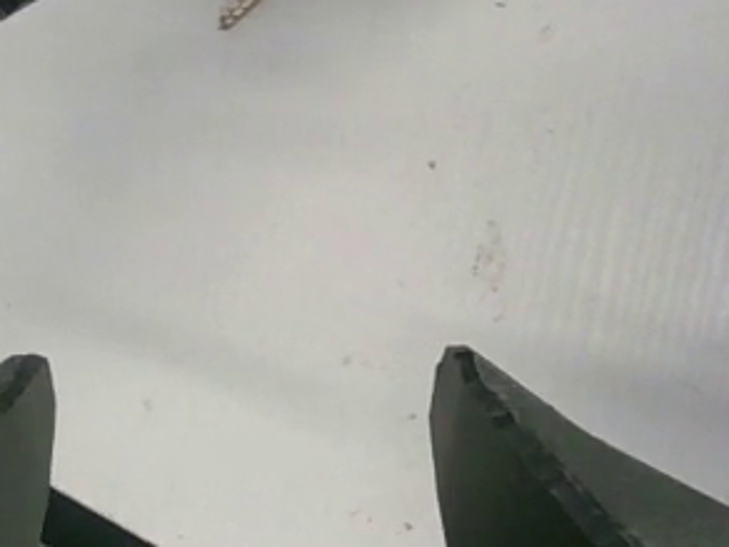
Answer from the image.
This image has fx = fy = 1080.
Input: camera to the point at (665, 415) distance pls
A: 443 mm
B: 789 mm
C: 249 mm
Output: C
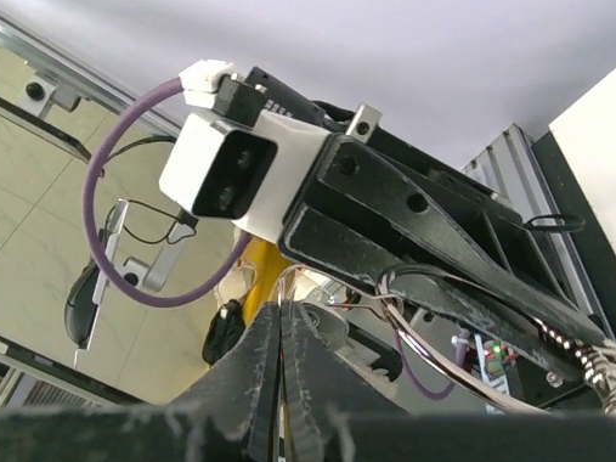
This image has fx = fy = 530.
Input: camera to the point at (546, 269) distance pls
A: 368 mm
B: 231 mm
Output: B
